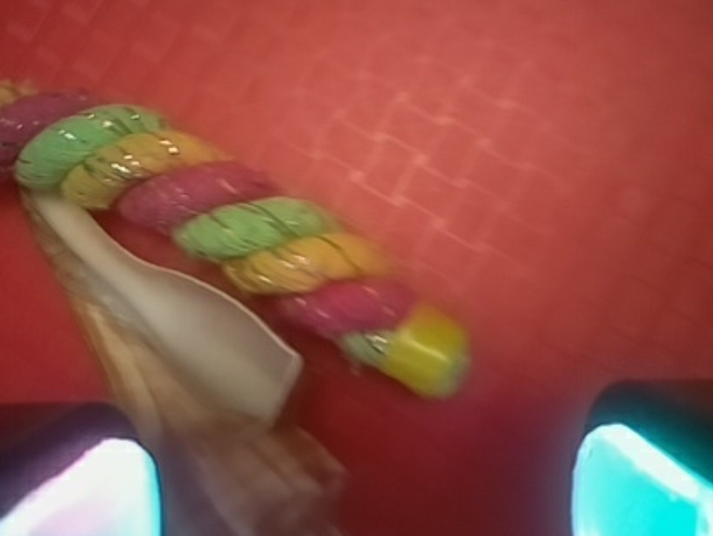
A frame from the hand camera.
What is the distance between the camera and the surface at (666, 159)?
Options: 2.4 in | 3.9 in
3.9 in
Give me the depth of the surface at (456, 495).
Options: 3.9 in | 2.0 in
3.9 in
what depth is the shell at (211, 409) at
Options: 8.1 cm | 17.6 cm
8.1 cm
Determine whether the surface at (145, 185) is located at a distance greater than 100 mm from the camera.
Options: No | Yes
No
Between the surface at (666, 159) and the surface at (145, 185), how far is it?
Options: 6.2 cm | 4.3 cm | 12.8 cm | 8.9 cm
8.9 cm
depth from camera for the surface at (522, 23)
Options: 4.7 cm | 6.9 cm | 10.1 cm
10.1 cm
